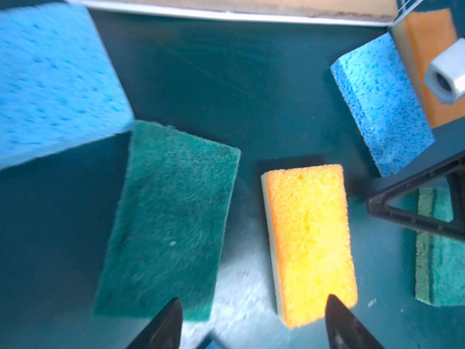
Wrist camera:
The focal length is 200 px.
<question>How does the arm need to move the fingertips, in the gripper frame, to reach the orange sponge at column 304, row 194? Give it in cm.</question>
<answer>4.0 centimetres to the right, 1.1 centimetres up, 7.3 centimetres forward.</answer>
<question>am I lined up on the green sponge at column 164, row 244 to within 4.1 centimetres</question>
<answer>No.</answer>
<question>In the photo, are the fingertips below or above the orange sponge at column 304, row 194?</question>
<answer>Below.</answer>
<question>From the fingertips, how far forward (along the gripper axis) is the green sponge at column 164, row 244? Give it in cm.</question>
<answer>3.3 centimetres.</answer>
